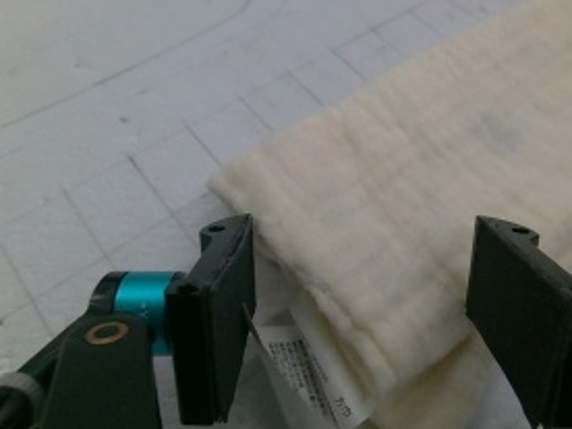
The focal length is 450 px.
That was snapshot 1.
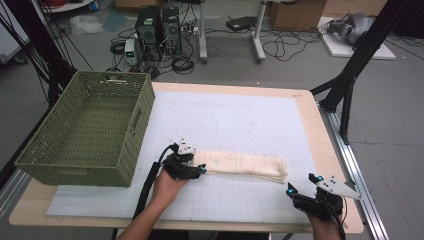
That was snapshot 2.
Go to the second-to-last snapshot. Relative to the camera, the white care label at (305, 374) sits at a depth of 9 centimeters.
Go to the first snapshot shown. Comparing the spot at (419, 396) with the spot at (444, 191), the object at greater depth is the spot at (444, 191).
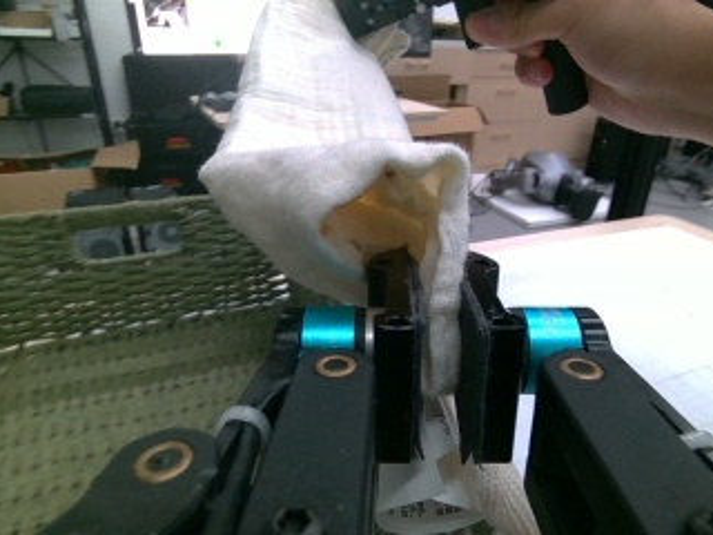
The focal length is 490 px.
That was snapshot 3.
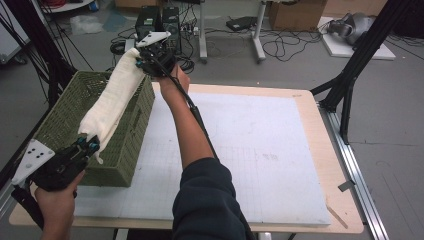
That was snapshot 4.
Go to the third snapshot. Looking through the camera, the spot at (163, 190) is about 186 centimeters away.
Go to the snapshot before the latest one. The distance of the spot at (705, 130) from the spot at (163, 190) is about 186 centimeters.
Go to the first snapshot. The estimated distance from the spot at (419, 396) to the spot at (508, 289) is 3 centimeters.
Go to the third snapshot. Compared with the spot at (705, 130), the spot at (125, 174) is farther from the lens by 224 centimeters.
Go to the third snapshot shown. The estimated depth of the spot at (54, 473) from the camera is 31 centimeters.
